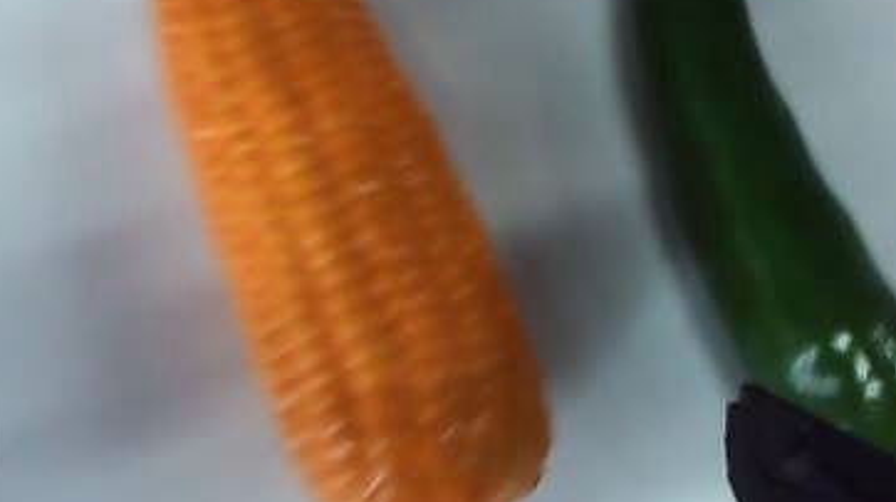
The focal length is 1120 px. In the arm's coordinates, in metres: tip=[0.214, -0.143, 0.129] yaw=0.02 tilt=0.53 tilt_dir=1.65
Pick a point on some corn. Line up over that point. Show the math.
Corn: pixel (345, 223)
Where the gripper would land: (370, 420)
Error right in the image ≈ -0.004 m
Error up in the image ≈ 0.033 m
Image right, in the arm's axes = (cos(yaw), sin(yaw)) = (cos(0.02), sin(0.02)) = (1.000, 0.020)
Image up, in the arm's axes = (-sin(yaw), cos(yaw)) = (-0.020, 1.000)
Move = error right × image right + error up × image up = -0.004 × (1.000, 0.020) + 0.033 × (-0.020, 1.000) = (-0.005, 0.033) m
Target = tip + move = (0.214, -0.143) + (-0.005, 0.033) = (0.209, -0.110) m
Distance to move = √((-0.005)² + 0.033²) = 0.033 m
Lined up to begin with (within 0.02 m)? 0.033 ≥ 0.02, so no
